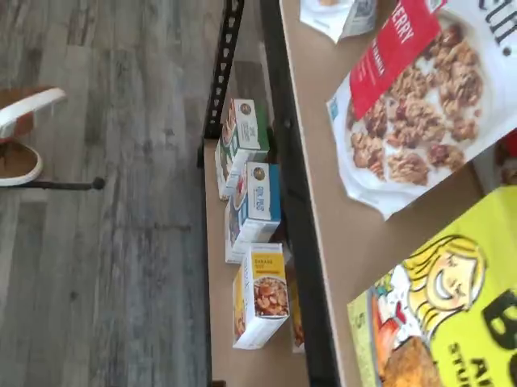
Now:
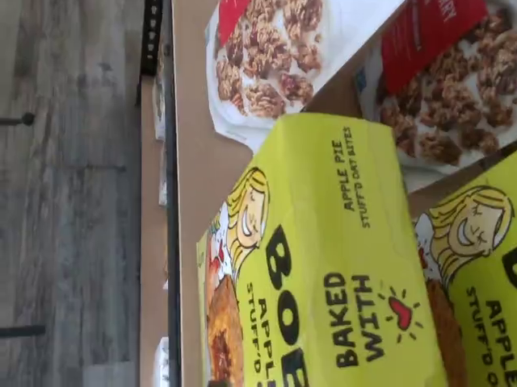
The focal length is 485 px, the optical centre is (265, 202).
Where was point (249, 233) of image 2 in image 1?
[448, 296]
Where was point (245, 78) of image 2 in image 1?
[389, 148]
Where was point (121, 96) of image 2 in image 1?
[183, 159]
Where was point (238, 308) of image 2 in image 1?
[437, 368]
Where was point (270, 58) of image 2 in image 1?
[420, 130]
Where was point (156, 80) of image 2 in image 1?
[221, 142]
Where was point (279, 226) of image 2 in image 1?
[508, 290]
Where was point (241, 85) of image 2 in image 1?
[384, 154]
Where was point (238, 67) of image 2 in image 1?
[381, 138]
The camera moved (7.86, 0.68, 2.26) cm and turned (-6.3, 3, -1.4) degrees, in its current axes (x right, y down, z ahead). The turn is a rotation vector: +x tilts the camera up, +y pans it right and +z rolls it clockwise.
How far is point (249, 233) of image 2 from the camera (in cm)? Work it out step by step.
Match in image 1: (448, 296)
Lens distortion: small
Corrected for the turn = (448, 296) rotated by (6.3, -3, 1.4) degrees = (415, 244)
Parallax in x = 415 - 249 = 166 px
Pixels from centre = 415 - 265 = 150 px
Depth = (focal length * move right - pixels from centre * move ahead) / parallax = (485 * 7.86 - 150 * 2.26) / 166 = (3812.1 - 339) / 166 = 3473.1 / 166 = 20.9 cm
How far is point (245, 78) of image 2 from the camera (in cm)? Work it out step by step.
Match in image 1: (389, 148)
Lens distortion: small
Corrected for the turn = (389, 148) rotated by (6.3, -3, 1.4) degrees = (366, 97)
Parallax in x = 366 - 245 = 121 px
Pixels from centre = 366 - 265 = 101 px
Depth = (focal length * move right - pixels from centre * move ahead) / parallax = (485 * 7.86 - 101 * 2.26) / 121 = (3812.1 - 228.26) / 121 = 3583.84 / 121 = 29.6 cm
